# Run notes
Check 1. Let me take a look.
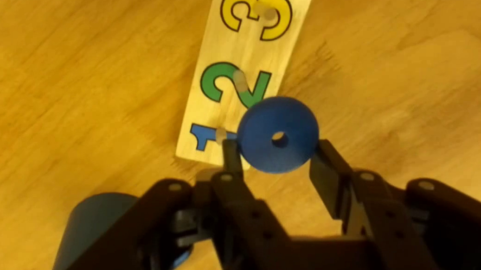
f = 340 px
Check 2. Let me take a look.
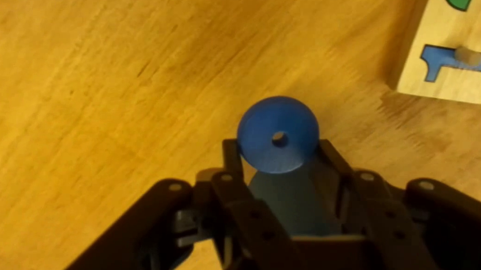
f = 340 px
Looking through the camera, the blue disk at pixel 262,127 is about 0.16 metres away.
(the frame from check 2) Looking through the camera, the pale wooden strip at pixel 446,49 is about 0.19 metres away.
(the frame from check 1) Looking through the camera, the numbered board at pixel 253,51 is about 0.21 metres away.
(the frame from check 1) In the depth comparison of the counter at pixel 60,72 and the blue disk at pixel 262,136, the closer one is the blue disk.
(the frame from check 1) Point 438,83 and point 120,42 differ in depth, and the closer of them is point 120,42.
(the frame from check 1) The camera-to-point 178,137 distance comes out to 0.23 metres.
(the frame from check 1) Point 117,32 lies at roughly 0.20 metres from the camera.
